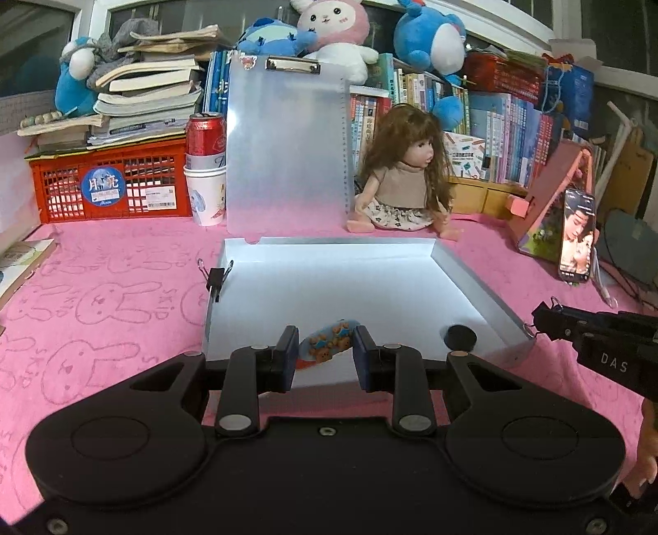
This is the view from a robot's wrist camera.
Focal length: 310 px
Q1. Give me the depth of pixel column 260, row 126.
a: 18.8 inches
b: 30.4 inches
A1. a

Q2. Report the point-to-point distance between pixel column 260, row 126 and pixel column 169, row 69.
a: 7.7 inches
b: 13.2 inches
A2. a

Q3. What is the depth value of pixel column 181, row 36?
a: 22.1 inches
b: 14.5 inches
c: 33.7 inches
d: 9.5 inches
A3. b

Q4. How far is it from pixel column 181, row 36 over to pixel column 157, row 375?
a: 21.1 inches
b: 35.2 inches
c: 12.6 inches
d: 58.8 inches
A4. a

Q5. does pixel column 365, row 53 sit closer to the lens than pixel column 169, row 69 does
a: No
b: Yes
A5. a

Q6. pixel column 466, row 199 vs pixel column 194, row 113, which is further away
a: pixel column 194, row 113
b: pixel column 466, row 199
A6. b

Q7. What's the camera depth reading for pixel column 157, row 375?
a: 3.0 inches
b: 2.1 inches
c: 1.0 inches
d: 1.4 inches
A7. a

